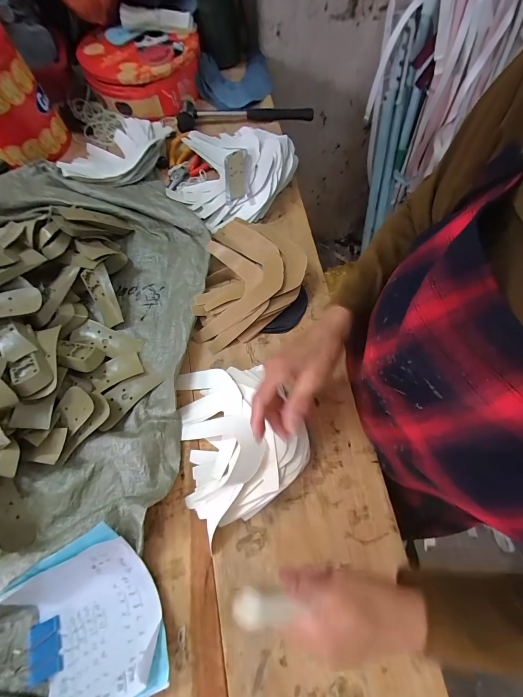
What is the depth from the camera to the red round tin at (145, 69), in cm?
58.6
